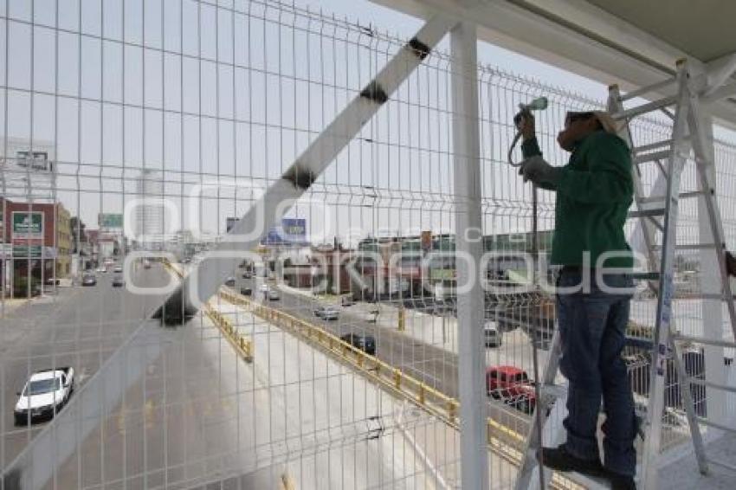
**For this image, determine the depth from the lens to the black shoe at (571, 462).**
From the viewpoint of this photo, the black shoe at (571, 462) is 8 ft away.

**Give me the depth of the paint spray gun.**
The distance from the camera to the paint spray gun is 9 ft.

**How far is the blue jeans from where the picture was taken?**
The camera sees the blue jeans at a depth of 8 ft.

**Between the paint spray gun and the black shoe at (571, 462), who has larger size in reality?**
Comparing the real dimensions of the paint spray gun and the black shoe at (571, 462), the bigger is the paint spray gun.

